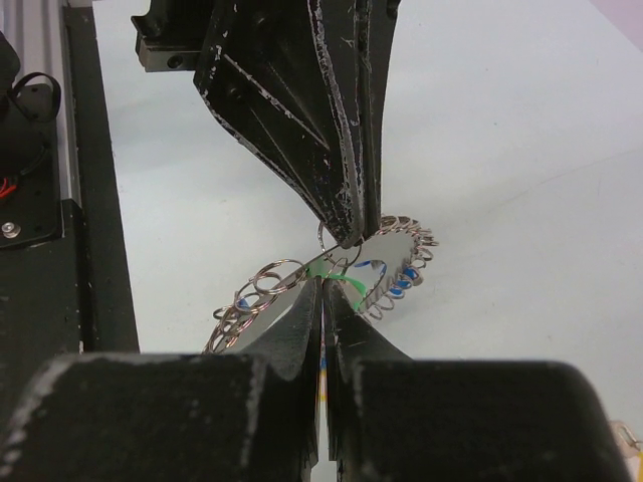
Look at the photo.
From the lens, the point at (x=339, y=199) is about 14.2 cm away.
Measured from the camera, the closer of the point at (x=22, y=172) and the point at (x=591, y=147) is the point at (x=22, y=172).
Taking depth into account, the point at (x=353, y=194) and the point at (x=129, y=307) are 28.1 cm apart.
